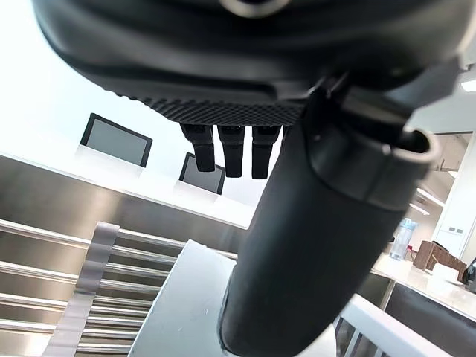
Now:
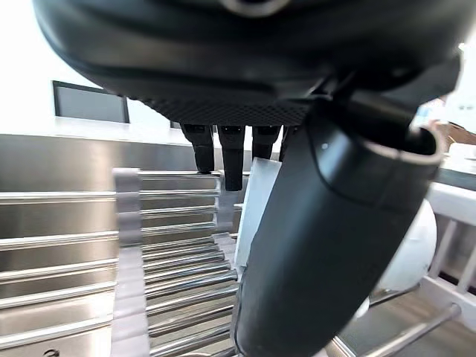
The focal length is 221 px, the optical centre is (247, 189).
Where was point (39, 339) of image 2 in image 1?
out of view
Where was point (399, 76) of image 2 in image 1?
on the gripper
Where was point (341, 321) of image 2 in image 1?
on the gripper
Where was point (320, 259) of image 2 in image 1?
on the gripper
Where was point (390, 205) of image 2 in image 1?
on the gripper
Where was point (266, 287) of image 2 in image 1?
on the gripper
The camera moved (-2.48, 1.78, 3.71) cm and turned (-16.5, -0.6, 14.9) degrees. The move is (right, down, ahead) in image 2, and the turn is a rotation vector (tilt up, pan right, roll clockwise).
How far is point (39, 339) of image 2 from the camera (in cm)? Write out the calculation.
Match in image 1: out of view, so can't triangulate
Depth by eye ≈ 11.6 cm
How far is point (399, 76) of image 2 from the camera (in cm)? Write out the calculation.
Match in image 1: it moves with the camera, so can't triangulate
Depth by eye ≈ 4.4 cm
